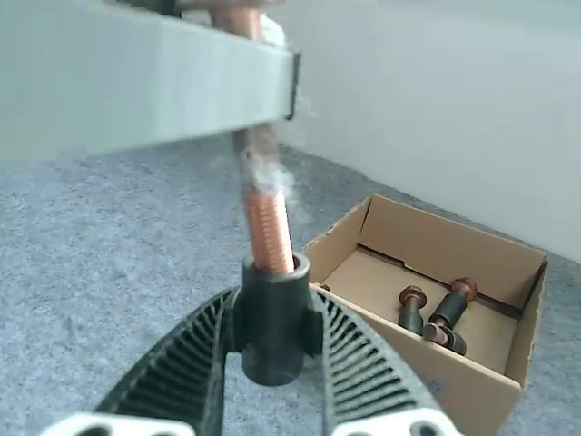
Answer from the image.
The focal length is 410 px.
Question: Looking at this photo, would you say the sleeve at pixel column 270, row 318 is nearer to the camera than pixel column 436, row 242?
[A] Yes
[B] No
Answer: [A]

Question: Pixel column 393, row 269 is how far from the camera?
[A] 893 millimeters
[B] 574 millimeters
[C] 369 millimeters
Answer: [C]

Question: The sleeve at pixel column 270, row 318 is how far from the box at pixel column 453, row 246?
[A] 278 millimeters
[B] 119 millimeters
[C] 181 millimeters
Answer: [A]

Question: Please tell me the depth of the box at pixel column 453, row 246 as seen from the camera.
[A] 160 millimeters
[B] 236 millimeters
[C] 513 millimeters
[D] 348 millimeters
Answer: [D]

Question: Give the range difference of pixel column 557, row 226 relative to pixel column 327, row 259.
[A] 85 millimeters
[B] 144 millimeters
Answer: [A]

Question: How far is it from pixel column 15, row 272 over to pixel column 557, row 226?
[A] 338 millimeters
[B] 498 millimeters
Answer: [B]

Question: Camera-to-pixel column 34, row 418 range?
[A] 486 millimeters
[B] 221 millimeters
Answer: [B]

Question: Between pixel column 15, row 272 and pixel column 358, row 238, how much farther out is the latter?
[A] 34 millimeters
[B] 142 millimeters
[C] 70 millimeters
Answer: [C]

